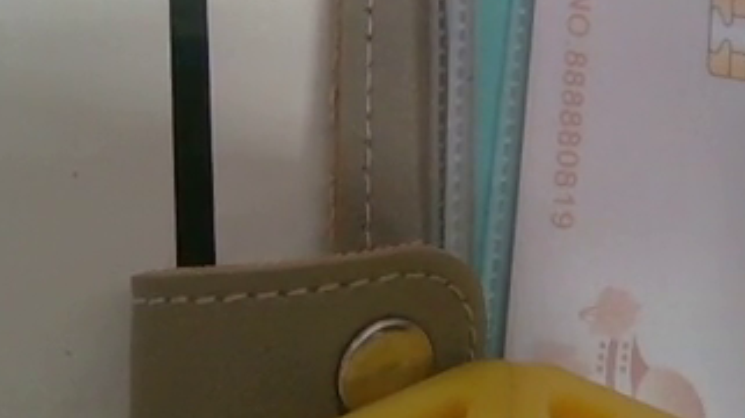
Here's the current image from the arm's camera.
To align with the gripper, the gold chip seen at (741, 35) must be shifted in the image frame to the left.
The position of the teal card seen at (497, 94), relative to the gold chip seen at (741, 35) in the camera's left/right, up/down and forward/back directions, is 29 mm left, 7 mm down and 7 mm back.
compared to the teal card seen at (497, 94), the flat grey-brown folding card holder seen at (374, 70) is more to the left in this shot.
